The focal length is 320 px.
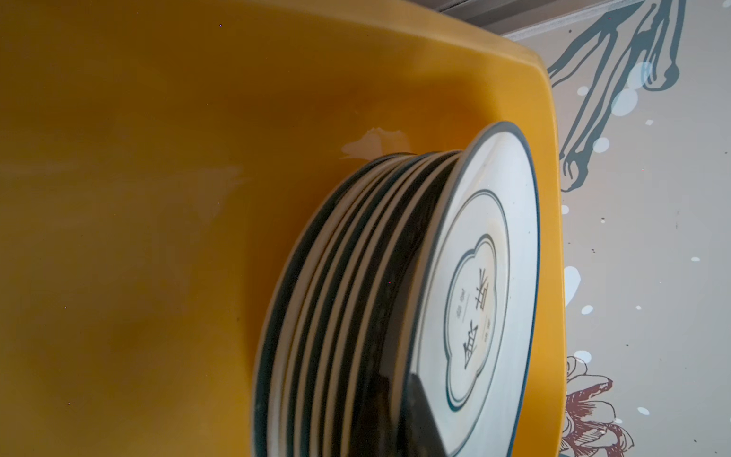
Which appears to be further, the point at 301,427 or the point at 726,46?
the point at 726,46

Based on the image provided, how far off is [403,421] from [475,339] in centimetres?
8.9

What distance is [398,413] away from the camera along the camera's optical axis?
78 mm

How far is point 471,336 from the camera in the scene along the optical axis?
15.0cm

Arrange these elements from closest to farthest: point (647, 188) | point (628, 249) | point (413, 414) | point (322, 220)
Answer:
point (413, 414)
point (322, 220)
point (647, 188)
point (628, 249)

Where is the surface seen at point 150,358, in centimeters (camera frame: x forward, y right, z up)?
(10.3, -6.3, -3.5)

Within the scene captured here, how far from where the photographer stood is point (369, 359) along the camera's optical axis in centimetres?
8.5

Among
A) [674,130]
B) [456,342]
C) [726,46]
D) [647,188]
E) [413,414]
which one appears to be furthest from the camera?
[647,188]

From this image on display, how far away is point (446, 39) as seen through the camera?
0.096 meters

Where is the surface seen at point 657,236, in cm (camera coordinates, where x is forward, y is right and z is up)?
(26.2, 26.0, -0.7)

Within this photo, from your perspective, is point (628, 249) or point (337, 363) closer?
point (337, 363)

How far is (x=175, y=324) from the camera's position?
106mm

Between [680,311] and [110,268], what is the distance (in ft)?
1.362

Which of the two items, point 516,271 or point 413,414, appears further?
point 516,271

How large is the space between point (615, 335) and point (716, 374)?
0.275 ft

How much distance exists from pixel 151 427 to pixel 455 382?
0.363 feet

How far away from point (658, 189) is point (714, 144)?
4.6 centimetres

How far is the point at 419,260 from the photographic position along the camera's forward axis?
0.294 feet

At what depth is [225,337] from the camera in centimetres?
11.7

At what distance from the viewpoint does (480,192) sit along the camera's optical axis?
132 millimetres

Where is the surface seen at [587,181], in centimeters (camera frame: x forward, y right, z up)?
(27.5, 20.5, 4.0)

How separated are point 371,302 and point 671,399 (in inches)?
17.08

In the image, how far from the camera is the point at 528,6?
0.737 feet
